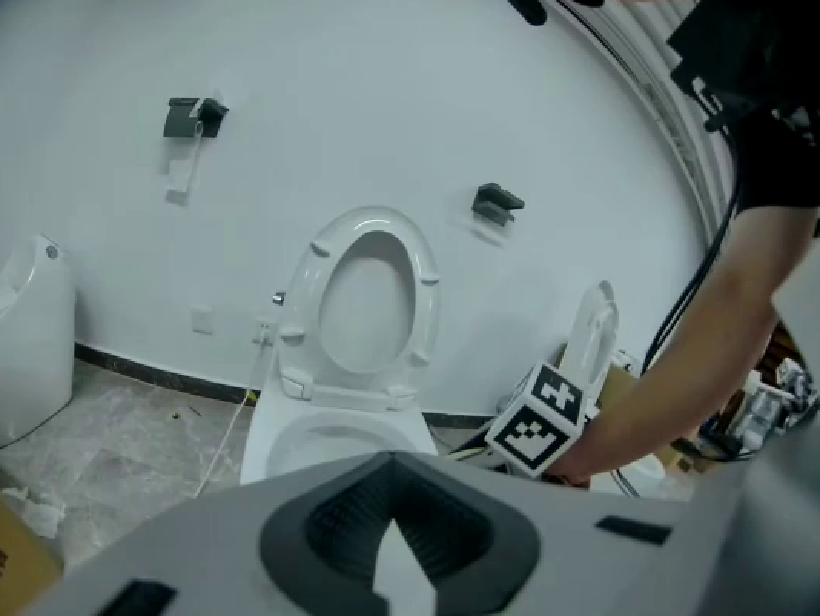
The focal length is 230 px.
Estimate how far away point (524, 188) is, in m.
0.82
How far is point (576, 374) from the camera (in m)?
0.76
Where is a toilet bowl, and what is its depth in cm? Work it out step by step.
Pixel: (357, 335)
Edges: (275, 344), (431, 348)
Apparent span = √((431 − 275)² + (348 − 344)²) = 156 px
True span ≈ 35.0 cm
Distance from the camera = focal length × true span ÷ apparent span = 230 × 35.0 ÷ 156 = 51.6 cm
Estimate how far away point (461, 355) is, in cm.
105.3
